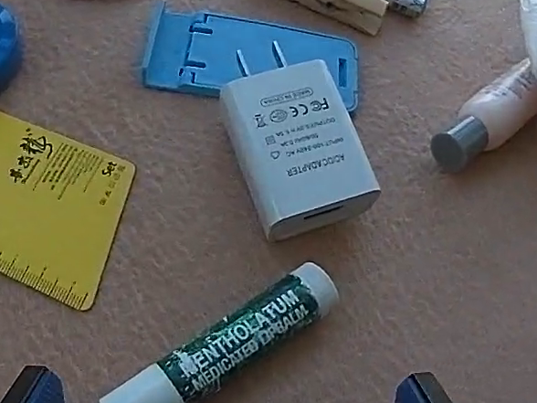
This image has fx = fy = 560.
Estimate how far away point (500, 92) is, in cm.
18.9
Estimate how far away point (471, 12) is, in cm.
23.3
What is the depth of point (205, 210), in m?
0.174
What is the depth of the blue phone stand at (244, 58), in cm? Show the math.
Real size ≈ 8.0 cm
Endpoints: (145, 46), (358, 72)
Size in pixels = √((358 - 145)² + (72 - 46)²) = 215 px
Depth = focal length · real size / size in pixels = 560 · 8.0 / 215 = 20.8 cm
